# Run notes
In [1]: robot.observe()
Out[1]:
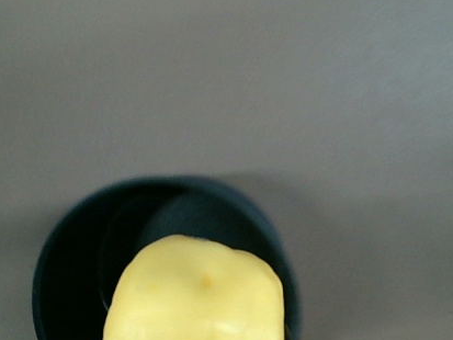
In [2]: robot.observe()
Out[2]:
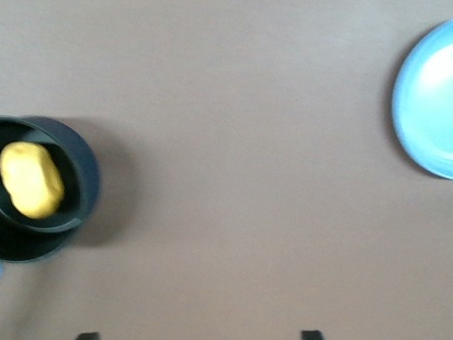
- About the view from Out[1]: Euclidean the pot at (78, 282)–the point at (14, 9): 222 mm
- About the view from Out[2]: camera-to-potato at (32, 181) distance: 500 mm
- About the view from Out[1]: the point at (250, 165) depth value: 329 mm
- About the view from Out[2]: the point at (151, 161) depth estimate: 547 mm
